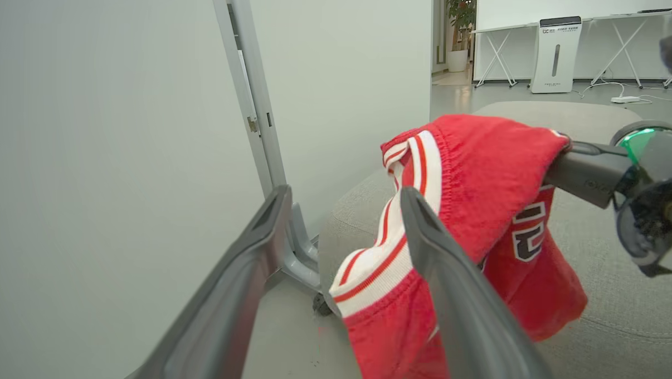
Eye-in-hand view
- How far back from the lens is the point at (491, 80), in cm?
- 335.7 centimeters.
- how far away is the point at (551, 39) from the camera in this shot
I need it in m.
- 2.446 meters.
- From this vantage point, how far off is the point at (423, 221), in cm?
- 8.7 centimeters.
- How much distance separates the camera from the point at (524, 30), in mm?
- 2855 millimeters.
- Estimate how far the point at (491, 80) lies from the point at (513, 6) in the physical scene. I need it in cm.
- 81.5 centimeters.
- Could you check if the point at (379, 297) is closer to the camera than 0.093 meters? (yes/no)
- No.
